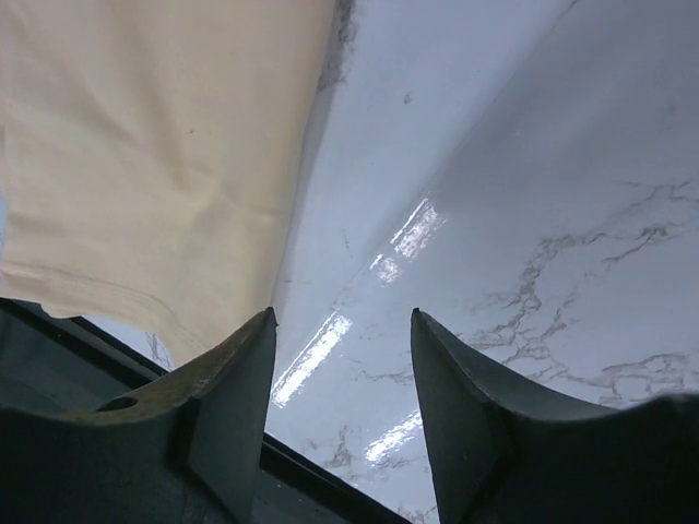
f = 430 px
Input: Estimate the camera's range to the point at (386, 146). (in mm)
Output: 178 mm.
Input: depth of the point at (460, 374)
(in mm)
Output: 91 mm.
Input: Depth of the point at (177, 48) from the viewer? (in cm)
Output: 17.2 cm.
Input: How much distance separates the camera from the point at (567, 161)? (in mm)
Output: 164 mm.
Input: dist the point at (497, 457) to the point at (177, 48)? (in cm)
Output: 18.4 cm.
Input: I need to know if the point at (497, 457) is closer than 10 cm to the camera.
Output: Yes.
